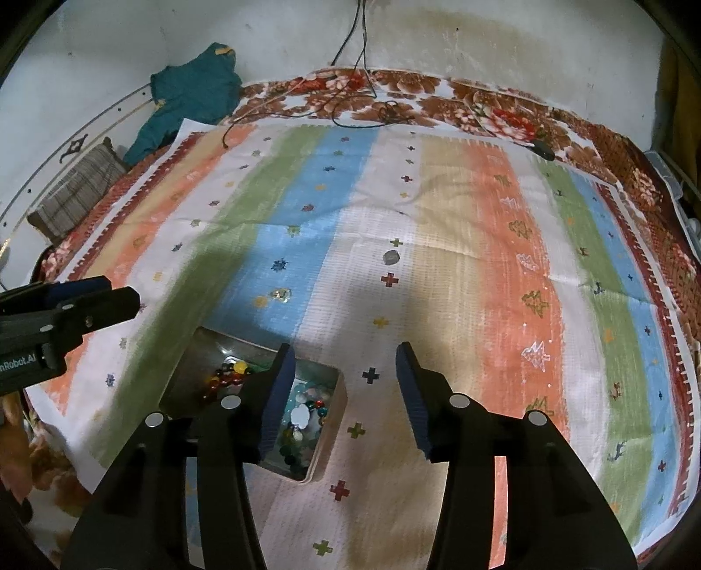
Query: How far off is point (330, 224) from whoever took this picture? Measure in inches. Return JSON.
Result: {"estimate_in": 14.6}
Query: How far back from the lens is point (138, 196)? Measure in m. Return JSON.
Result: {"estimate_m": 0.498}
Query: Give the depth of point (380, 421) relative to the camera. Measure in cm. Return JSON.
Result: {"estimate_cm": 21.9}
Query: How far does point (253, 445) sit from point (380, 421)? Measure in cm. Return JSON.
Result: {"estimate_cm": 18.5}
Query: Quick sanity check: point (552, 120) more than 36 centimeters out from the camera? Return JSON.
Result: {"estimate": true}
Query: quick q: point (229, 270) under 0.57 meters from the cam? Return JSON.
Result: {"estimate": true}
